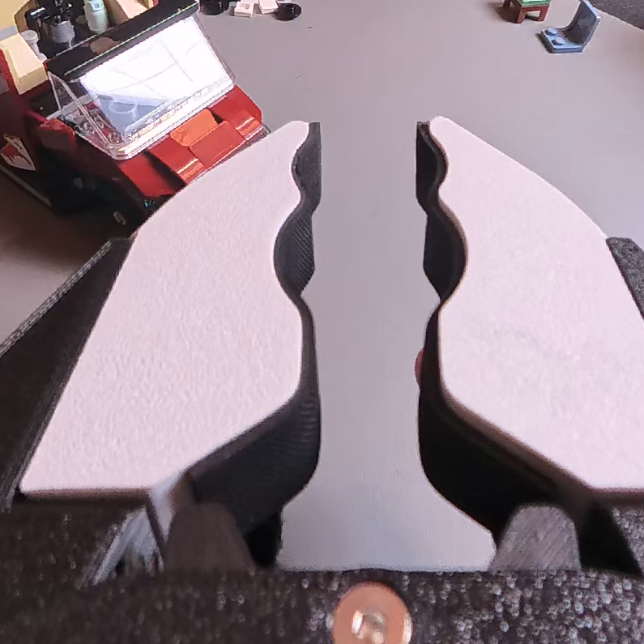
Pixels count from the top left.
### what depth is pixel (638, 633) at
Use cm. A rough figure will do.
5 cm

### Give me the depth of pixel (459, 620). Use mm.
56 mm

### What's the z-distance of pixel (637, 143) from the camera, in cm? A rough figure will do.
25 cm

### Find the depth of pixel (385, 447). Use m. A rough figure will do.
0.18 m

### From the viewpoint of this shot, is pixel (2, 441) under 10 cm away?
yes

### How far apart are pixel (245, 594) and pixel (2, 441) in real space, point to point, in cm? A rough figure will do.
3 cm

